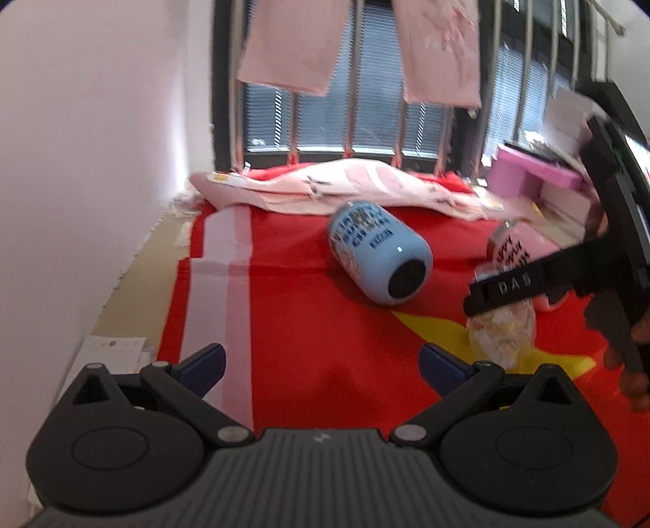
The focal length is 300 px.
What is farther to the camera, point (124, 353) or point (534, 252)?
point (534, 252)

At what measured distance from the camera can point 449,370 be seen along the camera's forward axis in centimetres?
10.9

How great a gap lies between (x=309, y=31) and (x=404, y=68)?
0.719 ft

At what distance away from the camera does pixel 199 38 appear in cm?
52.0

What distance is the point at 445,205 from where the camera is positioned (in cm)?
54.3

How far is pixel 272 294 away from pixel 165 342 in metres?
0.121

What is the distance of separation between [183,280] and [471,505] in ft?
1.102

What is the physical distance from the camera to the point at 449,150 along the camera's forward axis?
0.795 metres

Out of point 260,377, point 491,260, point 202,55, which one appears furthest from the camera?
point 202,55

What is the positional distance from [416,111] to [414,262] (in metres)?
0.608

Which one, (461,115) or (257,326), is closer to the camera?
(257,326)

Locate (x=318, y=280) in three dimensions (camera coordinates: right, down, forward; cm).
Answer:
(-0.8, 0.9, 33.9)

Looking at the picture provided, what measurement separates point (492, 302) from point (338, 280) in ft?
0.618

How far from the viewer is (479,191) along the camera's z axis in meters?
0.725

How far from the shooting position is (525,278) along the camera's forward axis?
152mm

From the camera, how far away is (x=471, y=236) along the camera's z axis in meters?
0.460

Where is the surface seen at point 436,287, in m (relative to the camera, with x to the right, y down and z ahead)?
(0.129, 0.018, 0.337)

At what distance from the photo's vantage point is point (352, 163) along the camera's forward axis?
632 millimetres

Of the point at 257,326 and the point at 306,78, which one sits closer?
the point at 257,326

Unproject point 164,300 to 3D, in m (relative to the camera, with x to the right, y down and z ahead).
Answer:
(-0.177, 0.031, 0.299)

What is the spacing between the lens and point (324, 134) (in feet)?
2.225

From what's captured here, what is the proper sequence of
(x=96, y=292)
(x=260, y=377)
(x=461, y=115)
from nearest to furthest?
1. (x=260, y=377)
2. (x=96, y=292)
3. (x=461, y=115)

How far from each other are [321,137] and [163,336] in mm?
592
